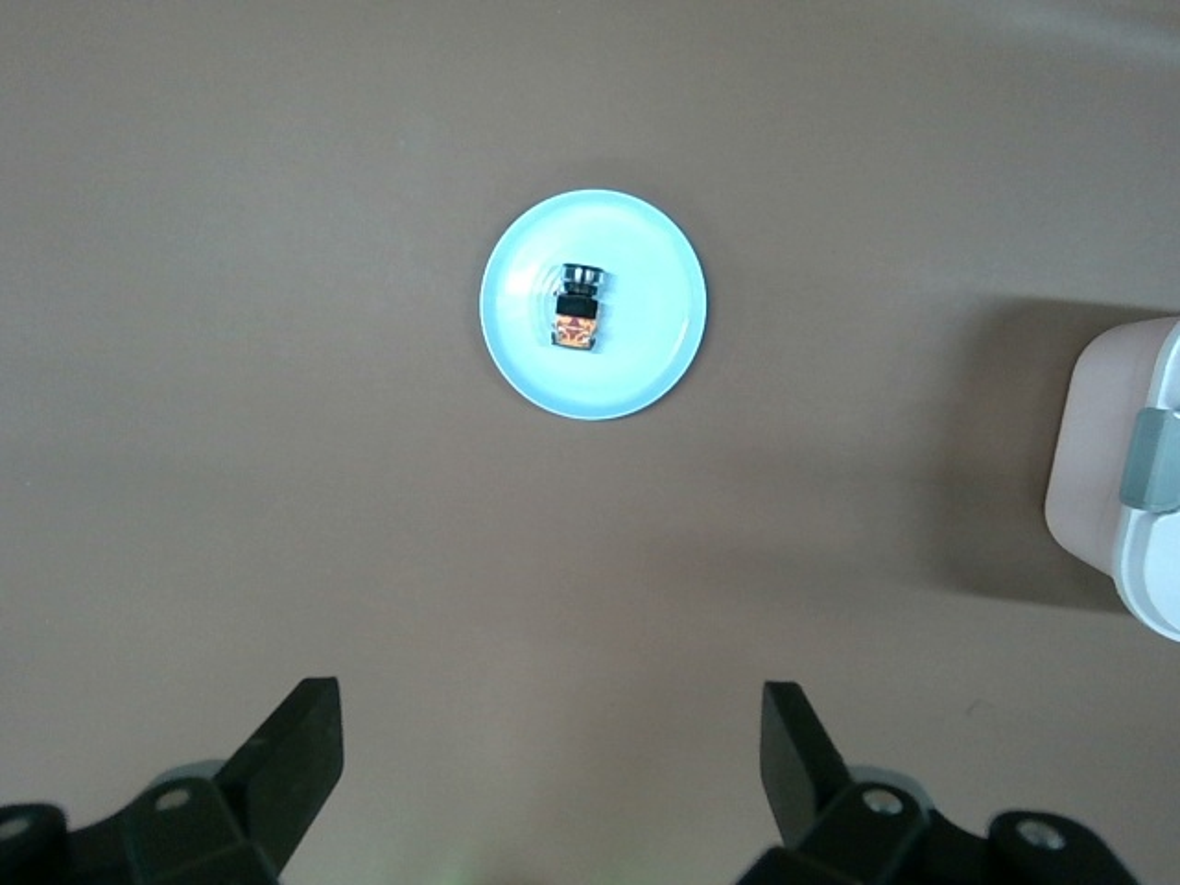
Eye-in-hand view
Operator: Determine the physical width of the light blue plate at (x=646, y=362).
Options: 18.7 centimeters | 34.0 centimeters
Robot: 18.7 centimeters
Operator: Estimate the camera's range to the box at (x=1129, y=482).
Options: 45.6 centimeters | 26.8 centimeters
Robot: 45.6 centimeters
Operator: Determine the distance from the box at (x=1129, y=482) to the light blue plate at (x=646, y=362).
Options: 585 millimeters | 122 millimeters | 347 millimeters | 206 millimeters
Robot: 347 millimeters
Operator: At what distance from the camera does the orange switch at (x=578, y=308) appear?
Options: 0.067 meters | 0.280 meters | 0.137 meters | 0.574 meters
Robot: 0.574 meters
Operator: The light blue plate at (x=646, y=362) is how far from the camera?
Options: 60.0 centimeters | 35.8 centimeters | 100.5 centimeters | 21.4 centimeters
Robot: 60.0 centimeters
